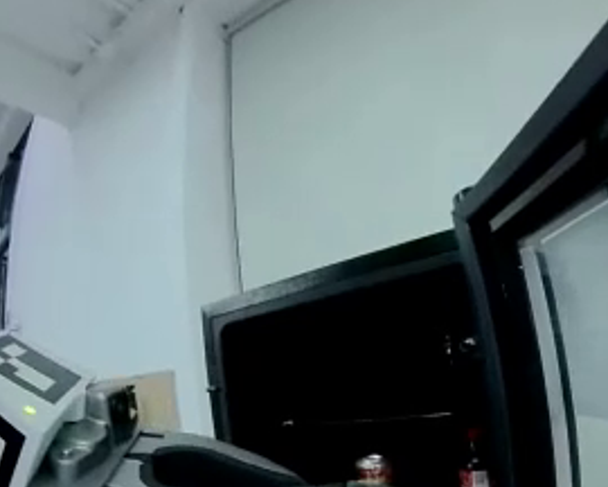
**Question:** how far is it pixel (582, 418) to pixel (365, 131)
[millimeters]
**Answer:** 1098

**Question:** How far does pixel (573, 86) lie from the point of view of this shot, in millimeters?
**Answer:** 115

**Question:** How far off is pixel (354, 170) from whoever took this picture, in millimeters?
**Answer:** 1118

**Question:** Is pixel (582, 418) more than 100 millimetres from where the picture was taken?
**Answer:** yep

**Question:** Guess how far pixel (365, 131) is from the lens. [millimeters]
**Answer:** 1134

**Question:** Hey, which is nearer the camera, pixel (584, 321) or pixel (415, 25)?
**Answer:** pixel (584, 321)

**Question:** Pixel (320, 276) — depth, in millimeters?
**Answer:** 359

